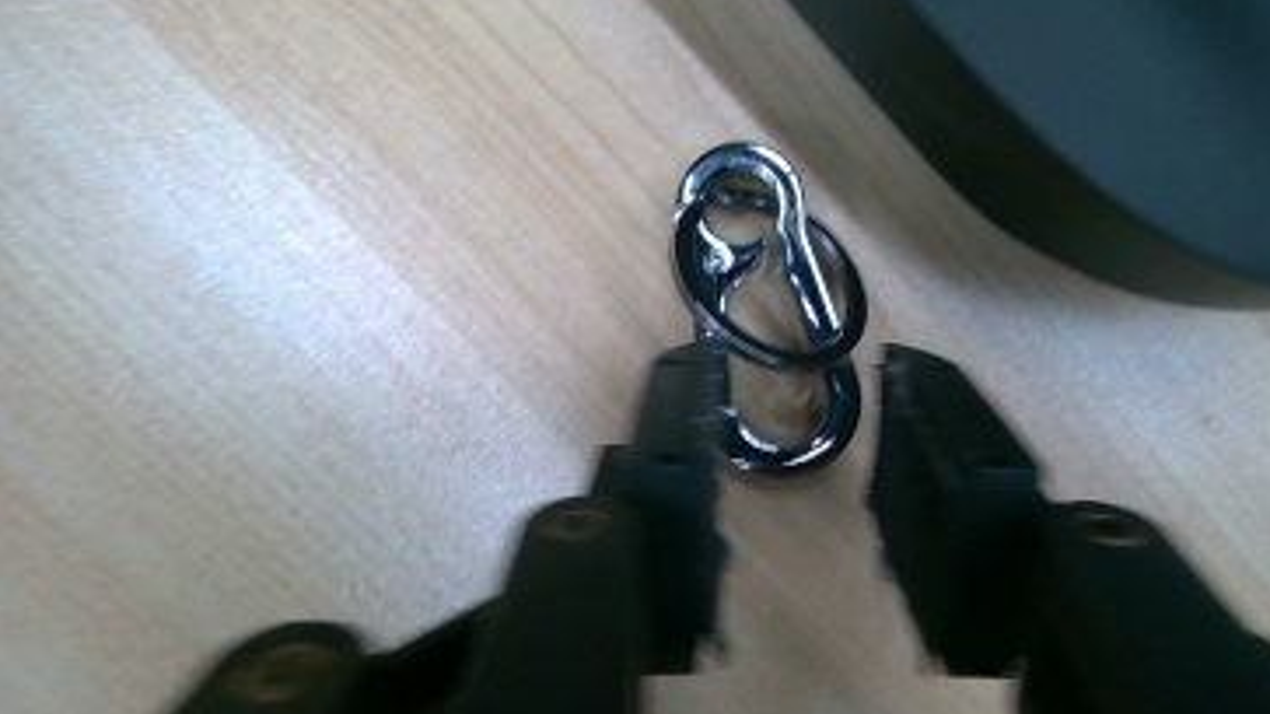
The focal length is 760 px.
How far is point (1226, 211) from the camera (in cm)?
12.2
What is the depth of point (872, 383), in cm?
12.1
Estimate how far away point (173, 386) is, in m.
0.11
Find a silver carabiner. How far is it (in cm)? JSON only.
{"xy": [715, 264], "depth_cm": 11.5}
